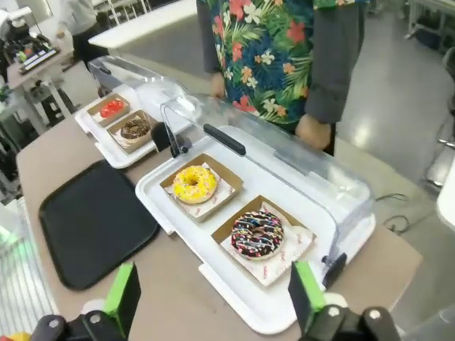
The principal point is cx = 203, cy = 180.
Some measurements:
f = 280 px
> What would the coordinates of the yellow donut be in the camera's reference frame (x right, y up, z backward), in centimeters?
(-1.7, -0.9, -61.7)
